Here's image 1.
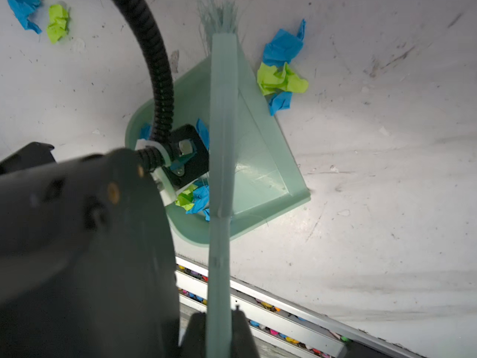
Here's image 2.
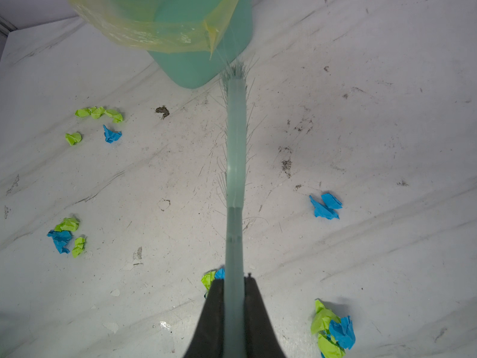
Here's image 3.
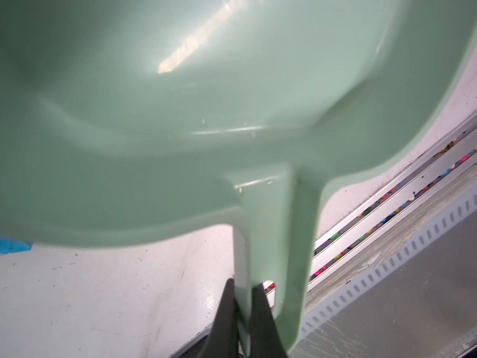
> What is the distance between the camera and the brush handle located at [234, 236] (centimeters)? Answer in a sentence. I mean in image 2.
The brush handle located at [234, 236] sits about 9.1 cm away.
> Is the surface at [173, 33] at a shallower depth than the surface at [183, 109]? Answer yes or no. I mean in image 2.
yes
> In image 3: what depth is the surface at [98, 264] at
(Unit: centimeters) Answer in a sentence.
That's 16.9 cm.
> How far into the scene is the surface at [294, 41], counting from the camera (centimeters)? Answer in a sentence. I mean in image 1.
Its depth is about 20.6 cm.
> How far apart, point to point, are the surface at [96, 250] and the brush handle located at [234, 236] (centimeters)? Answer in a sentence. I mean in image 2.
My estimate is 37.7 cm.
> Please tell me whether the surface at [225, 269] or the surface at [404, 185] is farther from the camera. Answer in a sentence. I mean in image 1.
That would be the surface at [404, 185].
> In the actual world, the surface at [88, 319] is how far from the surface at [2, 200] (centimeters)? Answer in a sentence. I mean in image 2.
It's about 33.0 cm.
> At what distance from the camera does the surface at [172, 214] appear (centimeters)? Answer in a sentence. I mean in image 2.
It's about 34.0 cm away.
